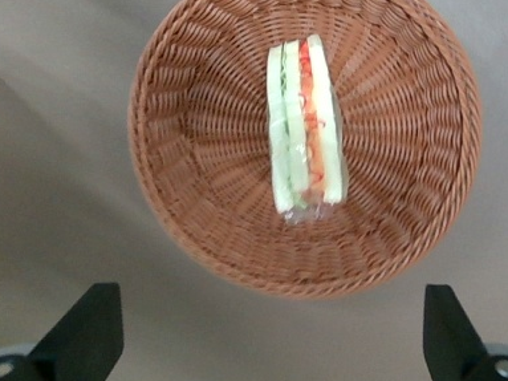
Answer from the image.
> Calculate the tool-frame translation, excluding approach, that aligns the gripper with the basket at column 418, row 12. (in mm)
To line the gripper up with the basket at column 418, row 12 in its own frame, it should move 93 millimeters to the right and 100 millimeters up.
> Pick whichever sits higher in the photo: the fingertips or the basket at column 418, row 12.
In the photo, the basket at column 418, row 12 appears higher than the fingertips.
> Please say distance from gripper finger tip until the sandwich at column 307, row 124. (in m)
0.223 meters from the fingertips.
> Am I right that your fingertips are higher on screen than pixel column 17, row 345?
Yes.
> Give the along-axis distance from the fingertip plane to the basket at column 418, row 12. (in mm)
253 millimeters more.
